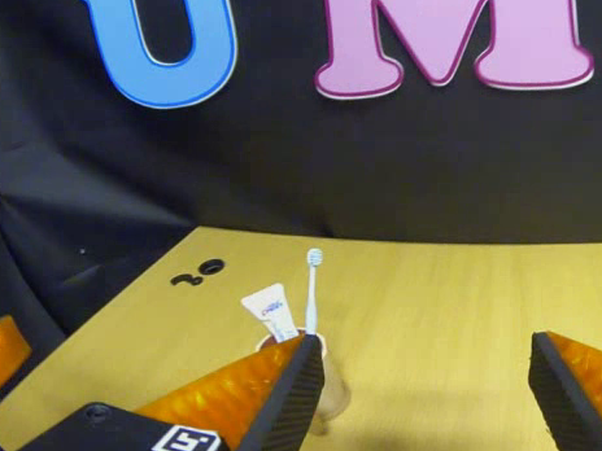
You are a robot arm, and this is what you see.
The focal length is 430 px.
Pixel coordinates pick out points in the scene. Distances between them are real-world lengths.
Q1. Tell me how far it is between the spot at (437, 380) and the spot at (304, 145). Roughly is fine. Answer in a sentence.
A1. A string stretched from the spot at (437, 380) to the spot at (304, 145) would measure 42 centimetres.

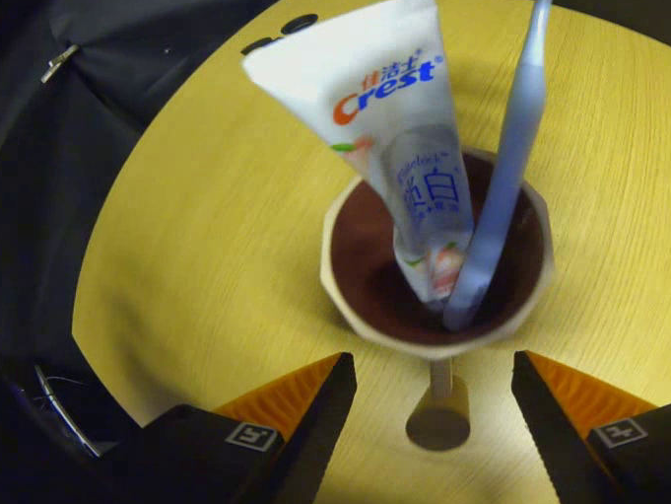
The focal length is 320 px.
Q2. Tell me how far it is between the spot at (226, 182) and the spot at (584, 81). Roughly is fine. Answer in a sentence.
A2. A string stretched from the spot at (226, 182) to the spot at (584, 81) would measure 35 centimetres.

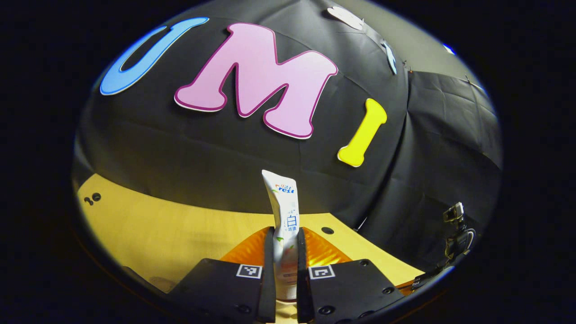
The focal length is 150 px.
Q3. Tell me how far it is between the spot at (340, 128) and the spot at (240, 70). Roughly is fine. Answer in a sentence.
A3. A string stretched from the spot at (340, 128) to the spot at (240, 70) would measure 34 centimetres.

